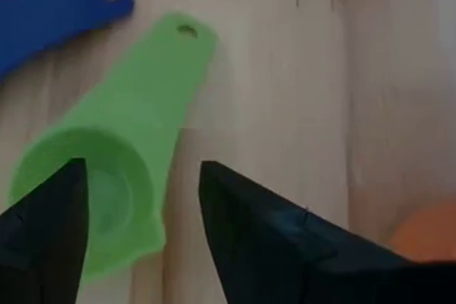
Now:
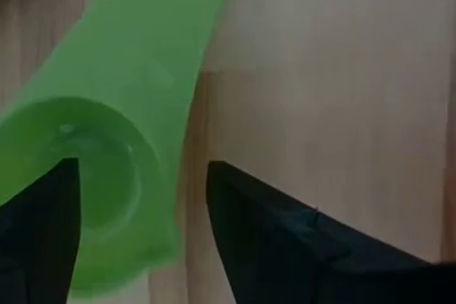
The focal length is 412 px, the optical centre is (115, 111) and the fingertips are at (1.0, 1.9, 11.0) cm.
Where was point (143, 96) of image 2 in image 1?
[147, 128]
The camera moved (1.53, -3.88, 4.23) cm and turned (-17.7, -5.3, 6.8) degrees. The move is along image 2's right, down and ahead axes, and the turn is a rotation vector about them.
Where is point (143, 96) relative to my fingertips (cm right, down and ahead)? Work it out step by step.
In image 1: (147, 128)
Lens distortion: small
With the camera's turn undone = (147, 128) rotated by (17.7, 5.3, -6.8) degrees = (182, -9)
Parallax in y = -9 - 96 = -105 px
Pixels from centre = -9 - 111 = -120 px
Depth = (focal length * move down - pixels from centre * move ahead) / parallax = (412 * (-3.88) - (-120) * 4.23) / (-105) = (-1598.56 - (-507.6)) / (-105) = -1090.96 / (-105) = 10.4 cm
Right of the camera = (x - centre x) * depth / focal length = (143 - 115) * 10.4 / 412 = 0.7 cm
Down from the camera = (y - centre y) * depth / focal length = (96 - 111) * 10.4 / 412 = -0.4 cm
From the fingertips = (right, down, depth) - fingertips = (0.7, -0.4, 10.4) - (1.0, 1.9, 11.0) = (-0.3, -2.3, -0.6) cm
Between the fingers? no
